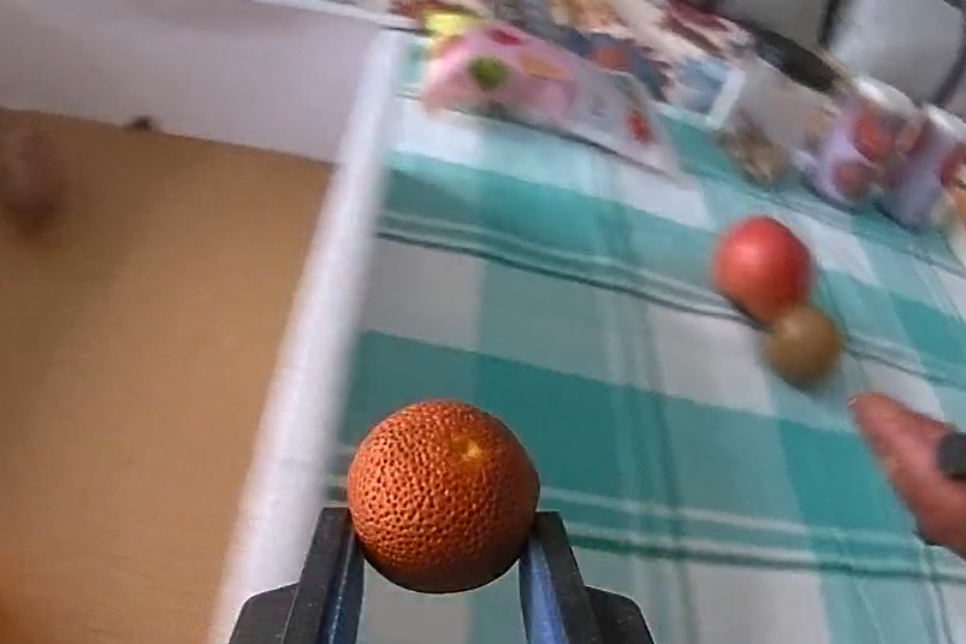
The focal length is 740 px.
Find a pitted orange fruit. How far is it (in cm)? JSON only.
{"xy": [442, 494], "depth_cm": 10.4}
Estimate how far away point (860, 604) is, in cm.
30.9
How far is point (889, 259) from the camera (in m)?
0.574
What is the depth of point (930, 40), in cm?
122.0
